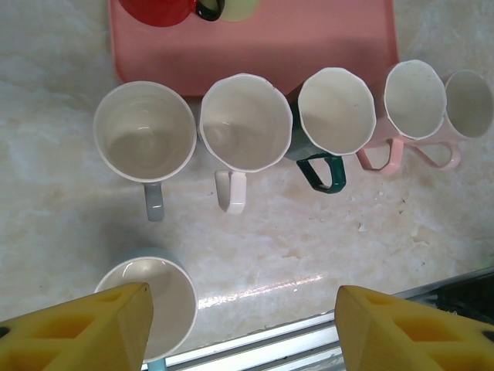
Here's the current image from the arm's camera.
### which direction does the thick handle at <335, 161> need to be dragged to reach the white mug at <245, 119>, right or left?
Left.

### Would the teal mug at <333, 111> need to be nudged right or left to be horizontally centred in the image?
Left.

